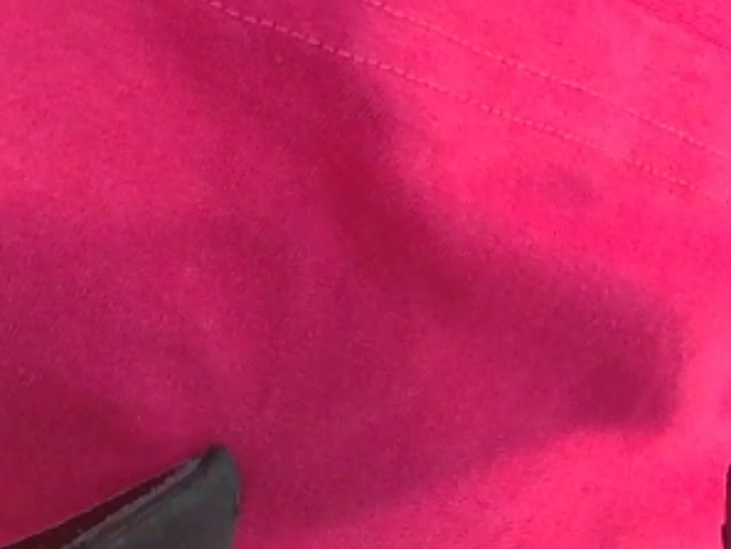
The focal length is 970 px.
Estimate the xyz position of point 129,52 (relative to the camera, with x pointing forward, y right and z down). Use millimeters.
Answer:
(129, -29, -27)

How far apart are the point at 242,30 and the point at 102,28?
0.056 feet

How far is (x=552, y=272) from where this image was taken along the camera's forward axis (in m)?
0.15

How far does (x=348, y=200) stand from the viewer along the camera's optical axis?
142 millimetres

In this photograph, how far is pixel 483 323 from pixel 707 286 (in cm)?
4.2

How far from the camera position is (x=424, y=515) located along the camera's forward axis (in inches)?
6.32

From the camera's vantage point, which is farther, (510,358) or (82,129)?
(510,358)

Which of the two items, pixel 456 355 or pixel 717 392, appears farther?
pixel 717 392

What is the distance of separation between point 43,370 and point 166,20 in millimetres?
49

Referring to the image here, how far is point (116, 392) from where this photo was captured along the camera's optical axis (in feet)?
0.46

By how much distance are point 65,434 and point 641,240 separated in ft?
0.31

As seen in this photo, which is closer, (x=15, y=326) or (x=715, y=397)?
(x=15, y=326)

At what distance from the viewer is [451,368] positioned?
0.15 m

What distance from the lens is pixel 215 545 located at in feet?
0.48

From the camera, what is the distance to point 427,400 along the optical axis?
15.5 centimetres

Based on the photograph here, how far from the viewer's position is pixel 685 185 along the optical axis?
159 millimetres

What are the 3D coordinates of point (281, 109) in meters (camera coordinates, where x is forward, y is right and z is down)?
(0.136, -0.011, -0.022)

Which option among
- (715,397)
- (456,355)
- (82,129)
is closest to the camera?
(82,129)

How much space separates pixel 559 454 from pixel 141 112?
0.09 m

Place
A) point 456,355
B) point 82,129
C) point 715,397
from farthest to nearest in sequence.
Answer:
1. point 715,397
2. point 456,355
3. point 82,129

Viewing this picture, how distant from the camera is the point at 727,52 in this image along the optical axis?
156 mm

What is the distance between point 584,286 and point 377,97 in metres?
0.05

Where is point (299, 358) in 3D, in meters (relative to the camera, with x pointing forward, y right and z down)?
(0.147, -0.010, 0.013)
